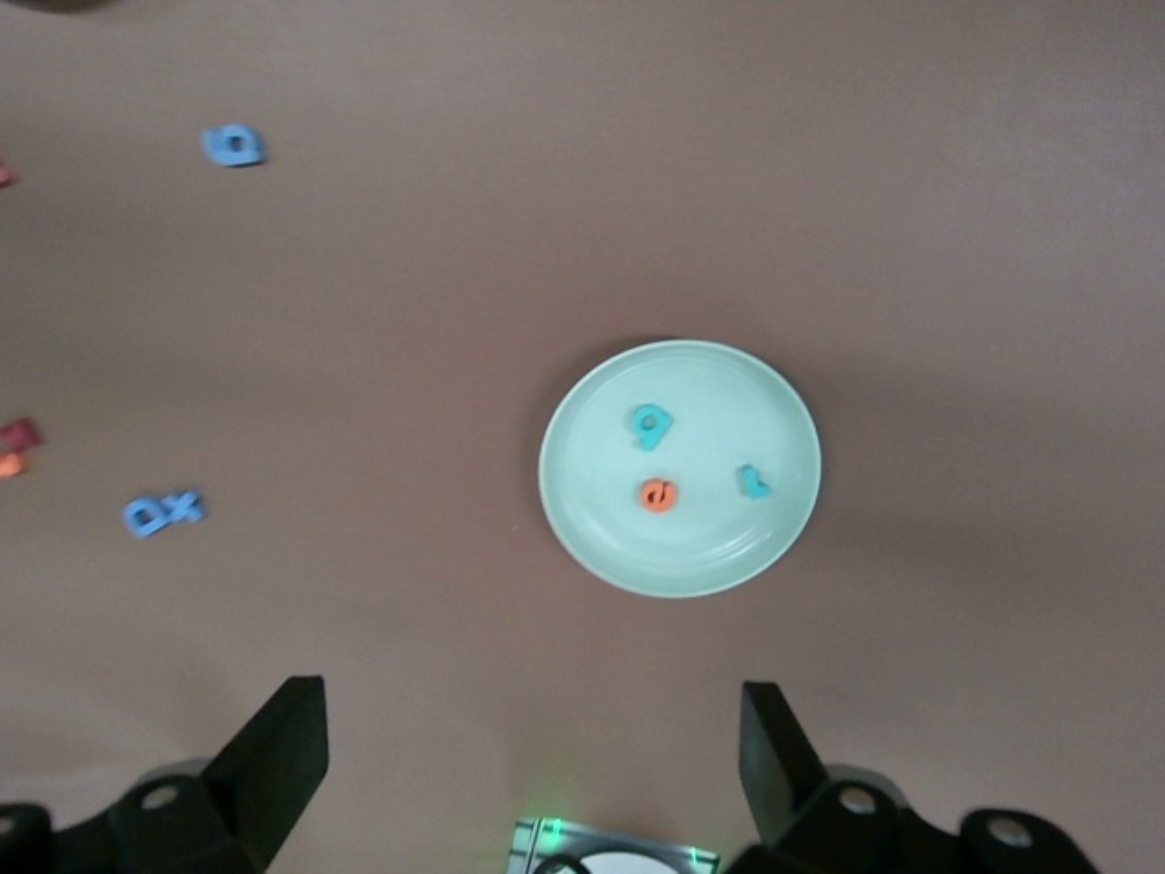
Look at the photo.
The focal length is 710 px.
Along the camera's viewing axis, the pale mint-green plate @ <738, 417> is 0.50 meters out.
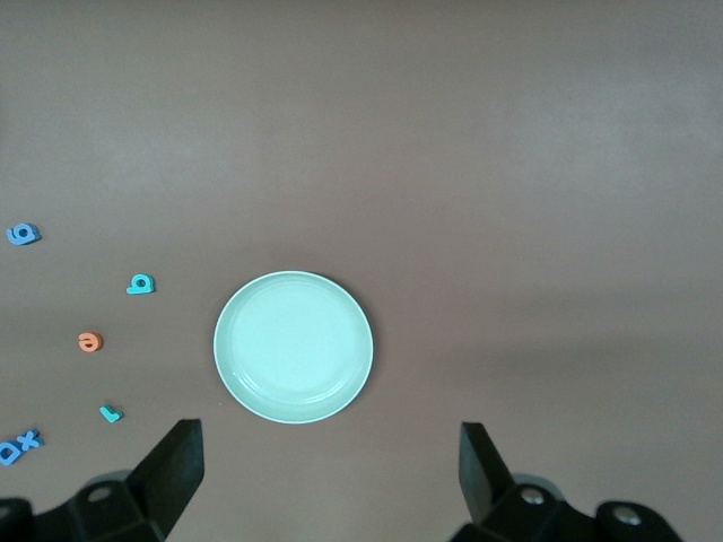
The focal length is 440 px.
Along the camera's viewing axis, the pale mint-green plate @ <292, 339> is 0.56 meters out.
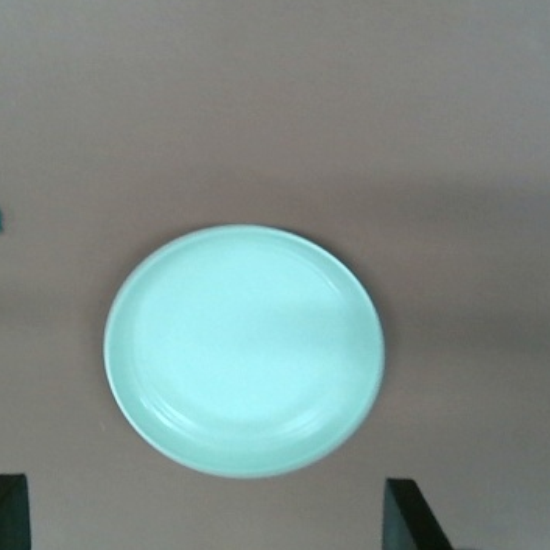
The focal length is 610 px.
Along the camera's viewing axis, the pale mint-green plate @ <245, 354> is 0.45 meters out.
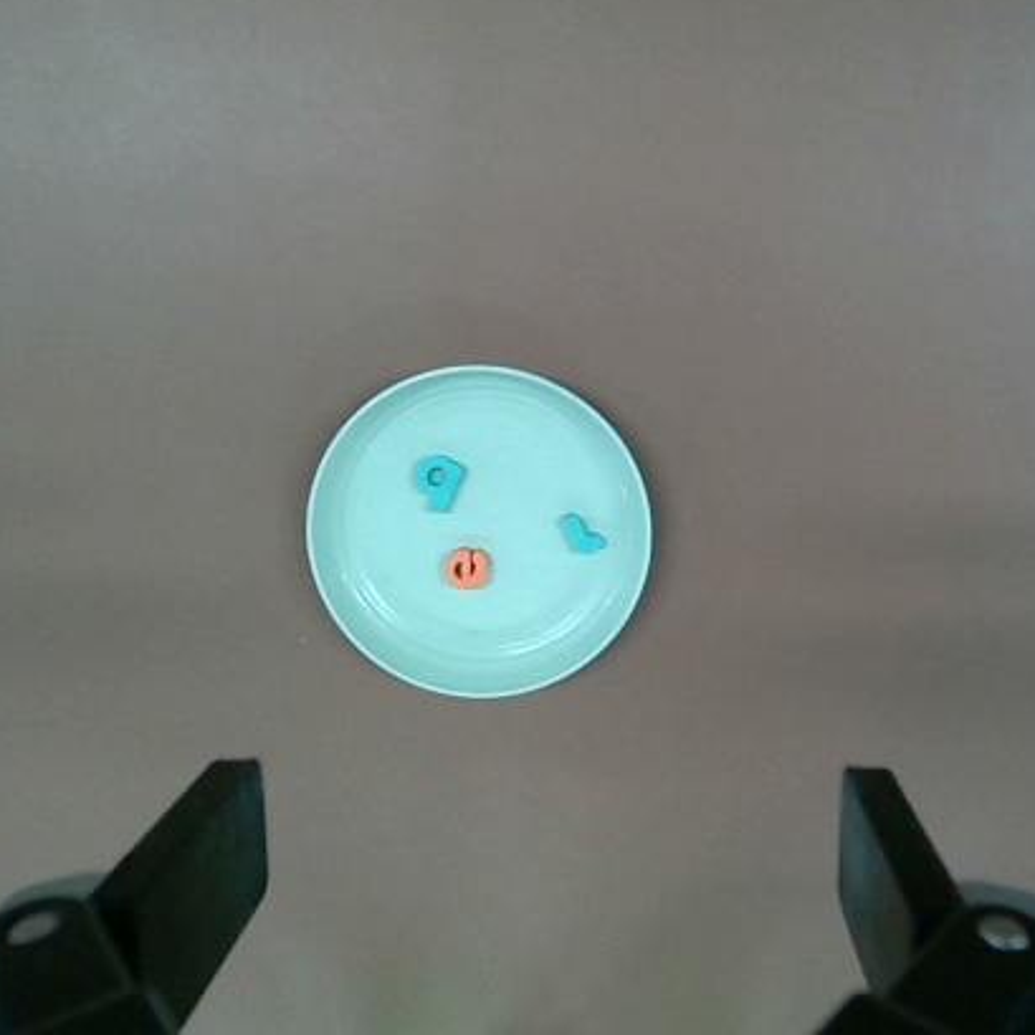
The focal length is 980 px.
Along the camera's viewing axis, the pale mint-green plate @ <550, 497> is 0.58 meters out.
